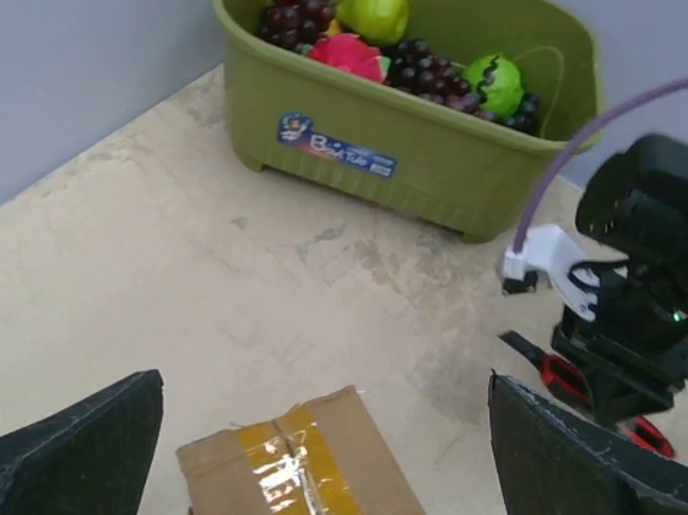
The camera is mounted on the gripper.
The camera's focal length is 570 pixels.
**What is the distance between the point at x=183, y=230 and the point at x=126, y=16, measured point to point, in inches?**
8.3 inches

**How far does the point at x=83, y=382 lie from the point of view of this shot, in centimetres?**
45.0 centimetres

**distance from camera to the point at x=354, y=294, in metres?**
0.558 metres

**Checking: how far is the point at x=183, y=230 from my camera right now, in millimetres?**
562 millimetres

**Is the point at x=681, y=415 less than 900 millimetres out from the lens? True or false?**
true

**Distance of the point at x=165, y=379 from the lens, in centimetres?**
46.6 centimetres

